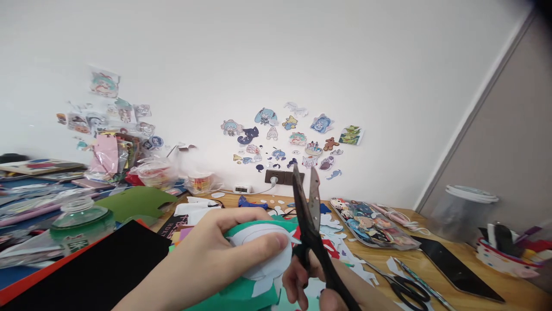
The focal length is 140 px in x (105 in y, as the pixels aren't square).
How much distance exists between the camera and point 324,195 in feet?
2.069

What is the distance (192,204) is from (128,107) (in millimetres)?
584

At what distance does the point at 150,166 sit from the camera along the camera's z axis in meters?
0.481

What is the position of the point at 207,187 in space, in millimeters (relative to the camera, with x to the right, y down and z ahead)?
(-293, 178, 578)

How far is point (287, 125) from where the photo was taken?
541mm

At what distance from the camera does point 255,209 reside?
0.408 feet

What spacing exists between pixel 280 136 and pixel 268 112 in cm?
13.1

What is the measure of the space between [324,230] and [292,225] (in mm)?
421

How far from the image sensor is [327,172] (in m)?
0.605

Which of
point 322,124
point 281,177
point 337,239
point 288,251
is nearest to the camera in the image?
point 288,251

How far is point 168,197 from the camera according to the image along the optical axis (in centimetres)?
47.3

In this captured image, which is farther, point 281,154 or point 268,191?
point 268,191

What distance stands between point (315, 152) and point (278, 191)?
0.306 m

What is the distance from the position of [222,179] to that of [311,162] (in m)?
0.419

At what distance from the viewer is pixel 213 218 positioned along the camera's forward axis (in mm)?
115

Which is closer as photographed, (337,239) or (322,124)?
(337,239)

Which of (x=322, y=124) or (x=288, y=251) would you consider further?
(x=322, y=124)

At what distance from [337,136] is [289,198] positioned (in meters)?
0.430

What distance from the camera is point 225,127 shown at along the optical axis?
561 mm

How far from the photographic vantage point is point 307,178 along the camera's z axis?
63.3cm

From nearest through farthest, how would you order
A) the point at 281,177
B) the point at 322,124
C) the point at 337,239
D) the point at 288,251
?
1. the point at 288,251
2. the point at 337,239
3. the point at 322,124
4. the point at 281,177

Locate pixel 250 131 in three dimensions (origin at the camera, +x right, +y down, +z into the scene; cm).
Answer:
(-10.7, -13.6, 56.1)

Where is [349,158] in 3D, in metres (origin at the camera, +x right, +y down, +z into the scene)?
(0.313, 0.014, 0.581)
